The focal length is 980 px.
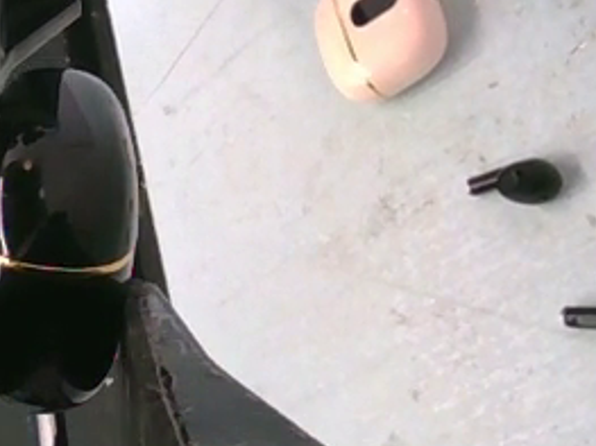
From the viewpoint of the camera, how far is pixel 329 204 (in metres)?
0.382

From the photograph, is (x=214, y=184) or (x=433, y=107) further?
(x=214, y=184)

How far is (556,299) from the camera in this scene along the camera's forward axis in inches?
12.52

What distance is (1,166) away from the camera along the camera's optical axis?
125 millimetres

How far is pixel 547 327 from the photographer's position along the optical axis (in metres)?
0.318

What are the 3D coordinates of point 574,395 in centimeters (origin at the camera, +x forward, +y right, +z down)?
(30.7, 7.6, 4.9)

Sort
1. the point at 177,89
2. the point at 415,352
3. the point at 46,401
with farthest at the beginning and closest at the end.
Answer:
the point at 177,89
the point at 415,352
the point at 46,401

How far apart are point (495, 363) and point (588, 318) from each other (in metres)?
0.033

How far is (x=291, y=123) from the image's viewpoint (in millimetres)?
406

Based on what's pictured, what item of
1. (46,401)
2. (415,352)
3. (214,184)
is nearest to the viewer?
(46,401)

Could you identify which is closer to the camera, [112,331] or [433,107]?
[112,331]

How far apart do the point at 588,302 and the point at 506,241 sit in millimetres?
33

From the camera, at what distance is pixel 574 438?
11.97 inches

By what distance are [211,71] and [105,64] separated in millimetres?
83

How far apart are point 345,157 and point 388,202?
28 mm

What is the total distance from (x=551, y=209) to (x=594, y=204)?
0.49 inches

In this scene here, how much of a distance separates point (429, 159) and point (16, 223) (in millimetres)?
252

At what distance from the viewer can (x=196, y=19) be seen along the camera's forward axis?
1.519ft

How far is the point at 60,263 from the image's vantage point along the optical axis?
12.2cm

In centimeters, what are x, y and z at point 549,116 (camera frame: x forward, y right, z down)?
(33.6, 7.6, -3.4)

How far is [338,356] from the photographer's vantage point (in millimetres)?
360

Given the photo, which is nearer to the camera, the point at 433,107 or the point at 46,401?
the point at 46,401

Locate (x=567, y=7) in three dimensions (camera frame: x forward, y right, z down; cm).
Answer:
(34.3, 8.4, -7.0)
